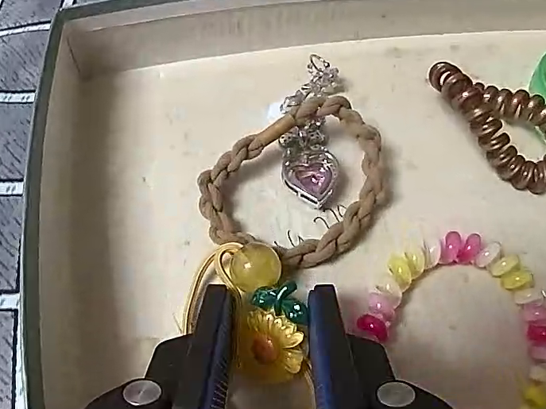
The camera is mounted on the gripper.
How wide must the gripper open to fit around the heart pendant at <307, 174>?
~0.7 inches

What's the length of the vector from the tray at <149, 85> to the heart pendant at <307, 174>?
~2.9 inches

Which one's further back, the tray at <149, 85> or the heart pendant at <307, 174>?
the tray

